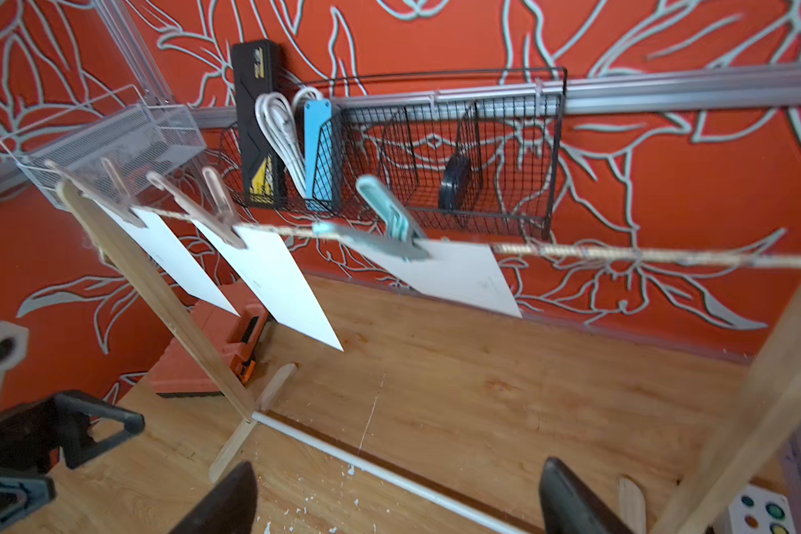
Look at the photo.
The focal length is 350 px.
Check whether the end effector's approach axis comes within 48 millimeters of the teal peg near (392, 219).
Yes
How much reach is still needed along the approach axis to get level with the teal peg near (392, 219) (millimeters)? Digits only.
110
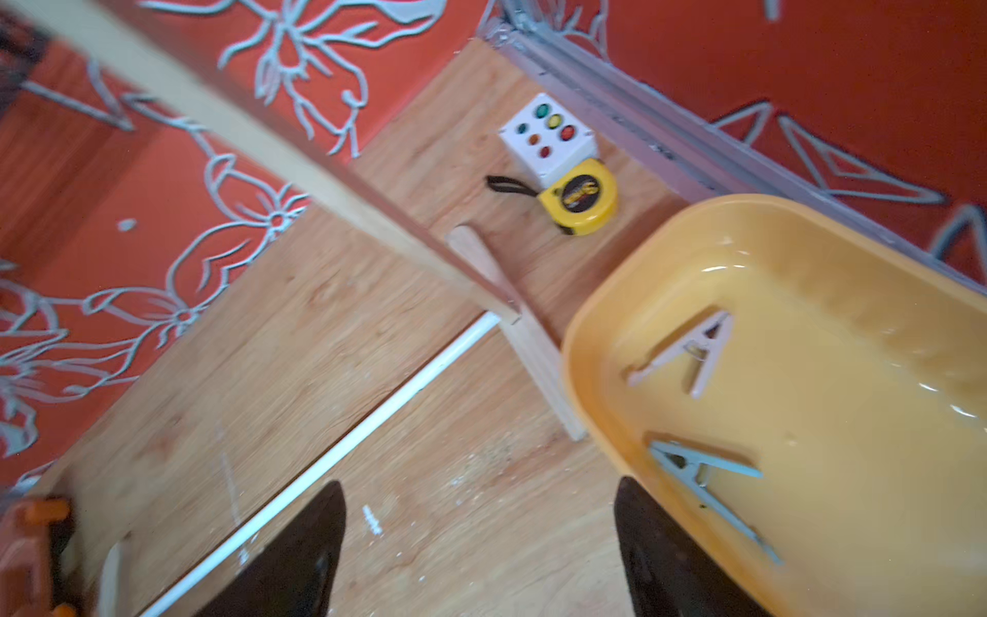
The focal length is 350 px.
Check whether the end effector's approach axis comes within 50 millimeters of the button box near (547, 135).
No
How much reach is still needed along the approach axis to get level with the button box near (547, 135) (millimeters)? Digits only.
287
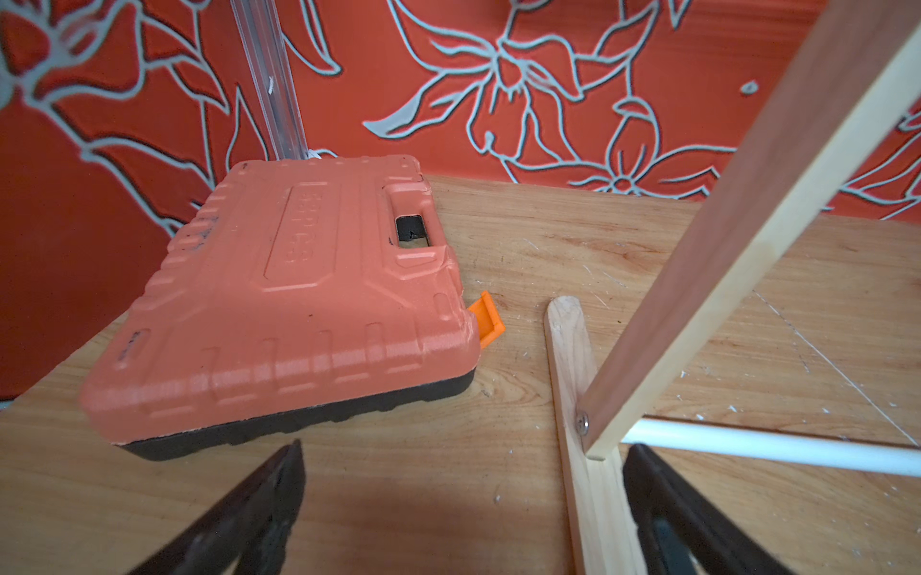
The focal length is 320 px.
How much reach is still needed along the approach axis to get level with the orange case near (298, 278) (millimeters)? Digits only.
120
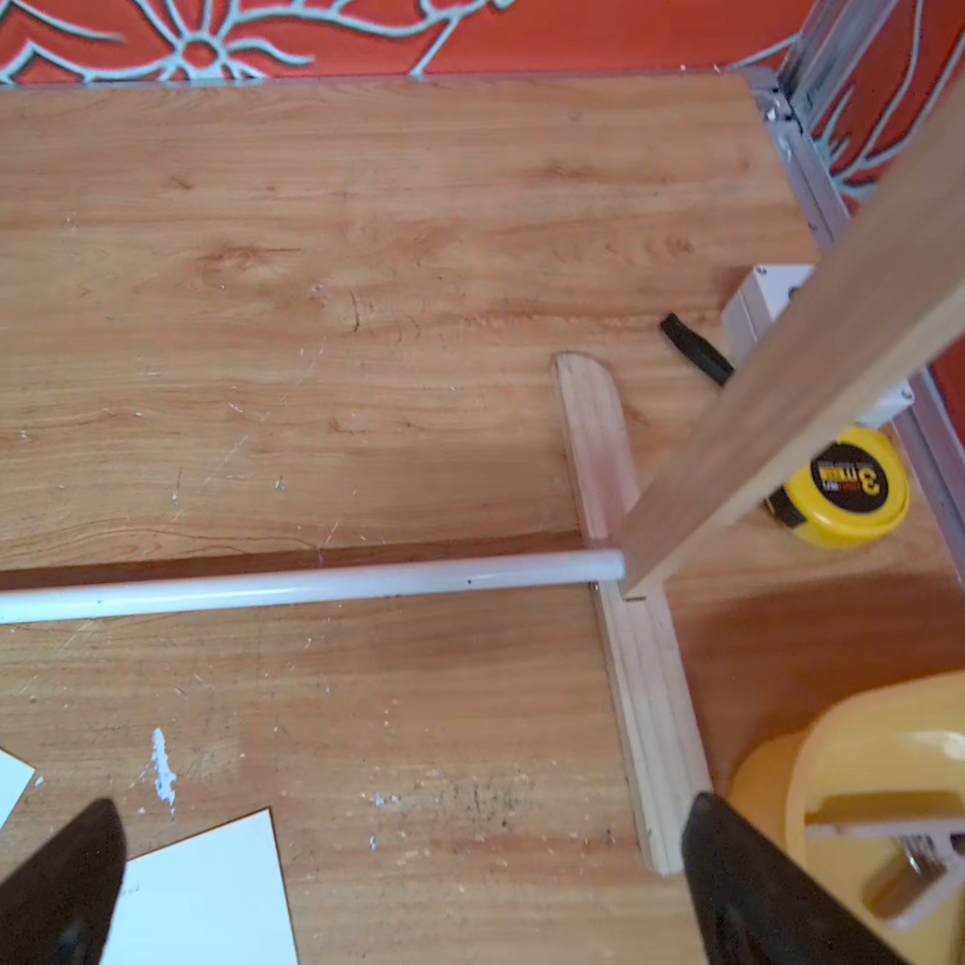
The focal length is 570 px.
How much reach is still needed along the approach axis to get level with the yellow tape measure near (841, 484) (millimeters)? Digits only.
179
